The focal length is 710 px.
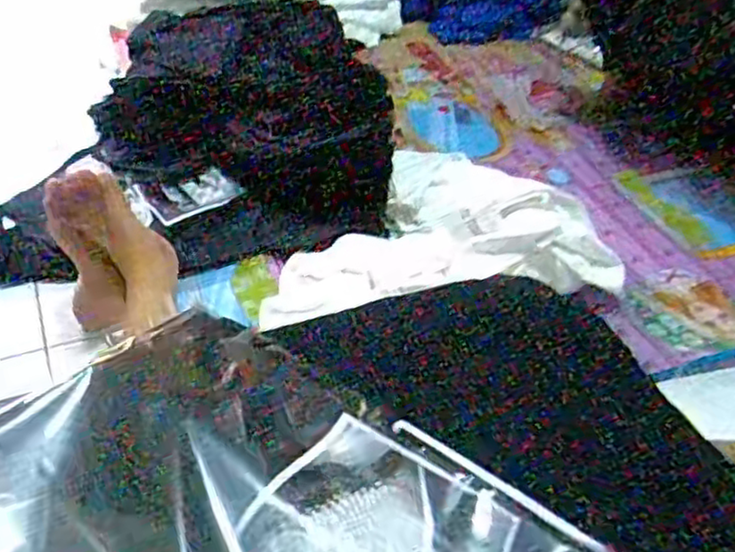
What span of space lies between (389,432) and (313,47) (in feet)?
3.07

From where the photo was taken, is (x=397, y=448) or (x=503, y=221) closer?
(x=397, y=448)

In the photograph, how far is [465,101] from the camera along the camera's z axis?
1487 millimetres

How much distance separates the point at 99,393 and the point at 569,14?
146.7 centimetres

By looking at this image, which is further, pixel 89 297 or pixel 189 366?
pixel 89 297

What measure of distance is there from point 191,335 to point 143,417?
0.234ft

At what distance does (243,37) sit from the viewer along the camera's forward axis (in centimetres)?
125.7

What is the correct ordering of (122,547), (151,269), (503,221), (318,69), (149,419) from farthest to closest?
(318,69), (503,221), (151,269), (149,419), (122,547)

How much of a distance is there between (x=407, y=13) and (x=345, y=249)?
93.7 centimetres

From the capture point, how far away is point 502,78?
1.59 m

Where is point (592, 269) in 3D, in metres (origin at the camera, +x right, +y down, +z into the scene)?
(0.315, -0.010, 1.029)

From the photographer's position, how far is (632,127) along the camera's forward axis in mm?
1422

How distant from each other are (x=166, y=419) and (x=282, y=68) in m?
0.91

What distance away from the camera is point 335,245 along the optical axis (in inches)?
39.33

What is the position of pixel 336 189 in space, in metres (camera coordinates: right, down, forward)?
(-0.051, -0.140, 1.134)

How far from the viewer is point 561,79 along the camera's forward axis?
157.1cm

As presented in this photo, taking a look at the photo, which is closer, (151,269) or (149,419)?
(149,419)

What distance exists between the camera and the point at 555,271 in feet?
3.29

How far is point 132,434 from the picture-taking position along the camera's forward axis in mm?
432

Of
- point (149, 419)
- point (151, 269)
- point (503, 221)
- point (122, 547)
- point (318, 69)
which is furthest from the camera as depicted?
point (318, 69)

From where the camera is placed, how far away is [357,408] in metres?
0.47

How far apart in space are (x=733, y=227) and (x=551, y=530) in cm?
100.4

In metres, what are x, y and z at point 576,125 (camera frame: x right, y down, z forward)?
(0.400, -0.291, 1.382)
